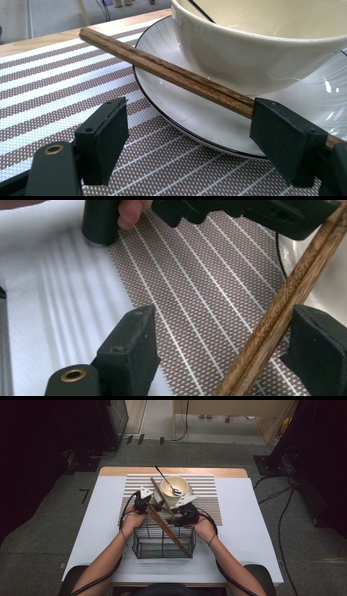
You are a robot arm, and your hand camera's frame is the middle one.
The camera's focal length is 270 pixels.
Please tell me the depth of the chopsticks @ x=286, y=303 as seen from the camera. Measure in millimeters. 95 mm, roughly.
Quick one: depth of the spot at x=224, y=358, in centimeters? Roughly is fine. Estimated at 13 cm.
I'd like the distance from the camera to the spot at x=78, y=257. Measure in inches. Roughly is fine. I'd estimate 8 in.
